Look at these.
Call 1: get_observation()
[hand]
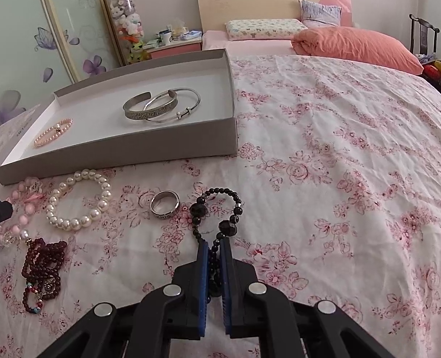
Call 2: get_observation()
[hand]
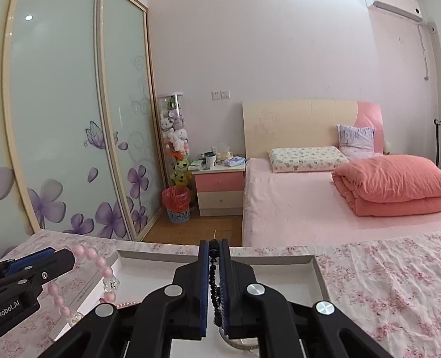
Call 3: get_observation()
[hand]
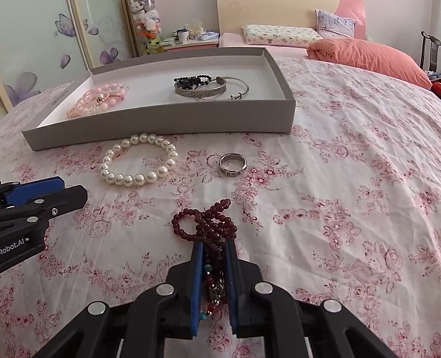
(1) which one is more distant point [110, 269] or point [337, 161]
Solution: Looks like point [337, 161].
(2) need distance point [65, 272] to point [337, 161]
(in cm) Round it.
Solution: Approximately 23 centimeters.
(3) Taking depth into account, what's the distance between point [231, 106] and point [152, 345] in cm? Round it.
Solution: Approximately 17 centimeters.
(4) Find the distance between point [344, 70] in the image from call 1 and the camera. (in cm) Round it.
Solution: That's 30 centimeters.
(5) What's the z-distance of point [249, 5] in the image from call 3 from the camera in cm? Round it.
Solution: Looks like 157 centimeters.
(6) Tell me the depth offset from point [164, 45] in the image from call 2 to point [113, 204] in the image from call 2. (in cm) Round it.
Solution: Around -50 centimeters, I think.
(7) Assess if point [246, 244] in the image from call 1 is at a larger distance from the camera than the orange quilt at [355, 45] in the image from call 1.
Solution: nope
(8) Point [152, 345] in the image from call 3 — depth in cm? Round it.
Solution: 5 centimeters from the camera.
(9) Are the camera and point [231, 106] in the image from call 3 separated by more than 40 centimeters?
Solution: nope
